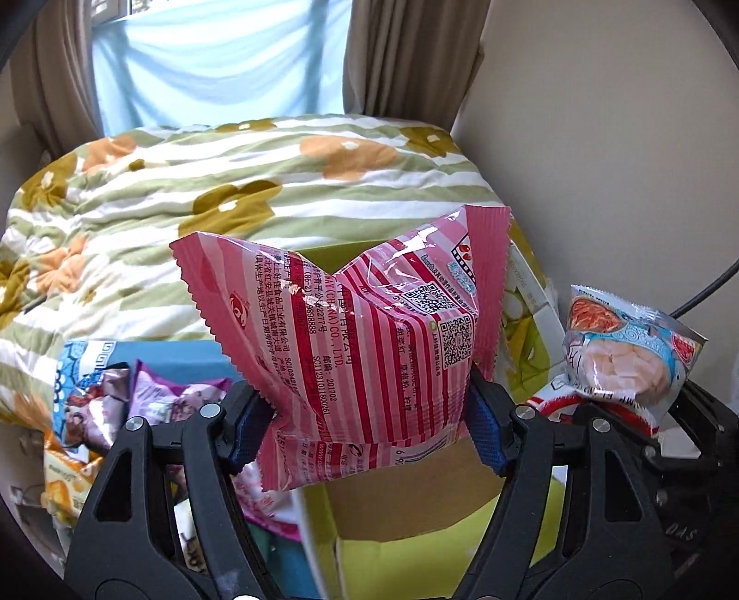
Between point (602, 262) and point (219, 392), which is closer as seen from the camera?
point (219, 392)

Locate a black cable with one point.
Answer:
[707,291]

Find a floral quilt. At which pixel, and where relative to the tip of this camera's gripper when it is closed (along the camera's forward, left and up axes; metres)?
(231, 185), offset (0.591, 0.398, 0.320)

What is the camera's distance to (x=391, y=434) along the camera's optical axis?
91mm

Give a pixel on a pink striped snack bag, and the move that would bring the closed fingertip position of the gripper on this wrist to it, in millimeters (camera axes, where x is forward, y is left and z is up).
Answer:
(360, 333), offset (-49, 2, 21)

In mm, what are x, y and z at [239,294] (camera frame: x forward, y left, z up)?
(77, 38, -3)

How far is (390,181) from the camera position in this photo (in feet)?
2.765

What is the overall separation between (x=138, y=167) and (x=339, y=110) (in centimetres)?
95.0

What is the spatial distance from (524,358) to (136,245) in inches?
35.38

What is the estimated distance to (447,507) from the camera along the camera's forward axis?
0.240 meters

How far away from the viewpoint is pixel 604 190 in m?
0.538

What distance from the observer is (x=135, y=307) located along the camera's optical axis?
497 mm

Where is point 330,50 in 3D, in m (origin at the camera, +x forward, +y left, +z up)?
(0.932, 0.168, 1.030)

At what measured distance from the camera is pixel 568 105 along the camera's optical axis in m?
0.578

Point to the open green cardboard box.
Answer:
(319, 531)

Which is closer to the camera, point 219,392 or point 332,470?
point 332,470

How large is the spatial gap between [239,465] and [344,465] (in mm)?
48

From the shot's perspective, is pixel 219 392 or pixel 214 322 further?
pixel 219 392

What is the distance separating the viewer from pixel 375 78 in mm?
961

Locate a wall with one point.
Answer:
[601, 162]

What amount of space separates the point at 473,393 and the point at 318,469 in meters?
0.068

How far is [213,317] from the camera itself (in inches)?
3.10
